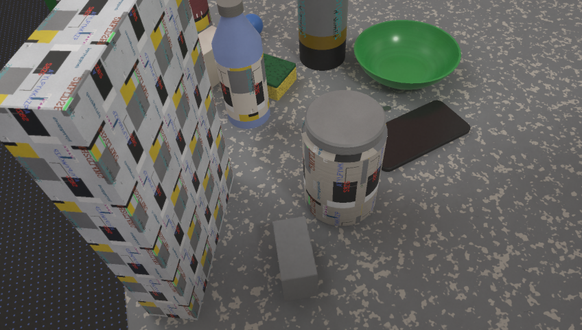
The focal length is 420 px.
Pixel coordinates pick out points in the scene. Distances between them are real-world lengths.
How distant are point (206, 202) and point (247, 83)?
181mm

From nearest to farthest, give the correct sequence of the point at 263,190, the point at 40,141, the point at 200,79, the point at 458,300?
the point at 40,141 < the point at 200,79 < the point at 458,300 < the point at 263,190

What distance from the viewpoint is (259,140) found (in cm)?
59.7

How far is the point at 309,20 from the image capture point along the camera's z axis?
62.4 cm

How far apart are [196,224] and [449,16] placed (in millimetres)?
610

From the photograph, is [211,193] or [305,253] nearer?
[305,253]

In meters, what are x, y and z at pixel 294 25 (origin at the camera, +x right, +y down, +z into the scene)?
(0.007, -0.253, 0.772)

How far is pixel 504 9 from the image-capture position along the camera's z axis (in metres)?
0.77

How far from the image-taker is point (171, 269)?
0.36 meters

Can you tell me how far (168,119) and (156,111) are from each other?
2.2 cm

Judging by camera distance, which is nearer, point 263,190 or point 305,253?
point 305,253

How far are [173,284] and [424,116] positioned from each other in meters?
0.41

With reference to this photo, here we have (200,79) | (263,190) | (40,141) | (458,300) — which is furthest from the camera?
(263,190)

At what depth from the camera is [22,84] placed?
225 millimetres

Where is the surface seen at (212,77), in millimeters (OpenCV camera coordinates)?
(-123, -136, 662)

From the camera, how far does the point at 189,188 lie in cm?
39.2

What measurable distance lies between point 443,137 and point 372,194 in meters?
0.17

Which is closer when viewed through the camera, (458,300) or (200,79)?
(200,79)

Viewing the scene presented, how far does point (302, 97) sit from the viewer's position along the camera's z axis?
649 mm

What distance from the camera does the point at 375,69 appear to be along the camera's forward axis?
0.67 metres

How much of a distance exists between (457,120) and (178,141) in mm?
403

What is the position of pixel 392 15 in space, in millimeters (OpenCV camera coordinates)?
(186, -273, 777)

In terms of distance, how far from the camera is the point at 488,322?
16.72 inches
